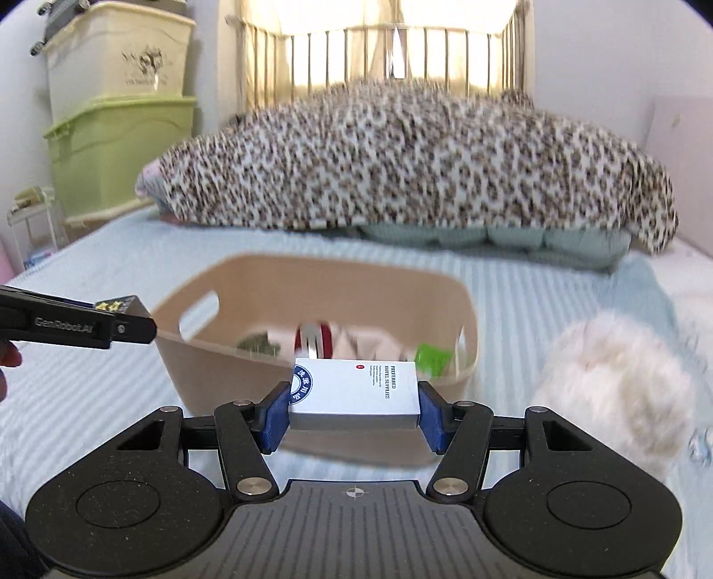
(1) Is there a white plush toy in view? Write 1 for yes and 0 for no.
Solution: 1
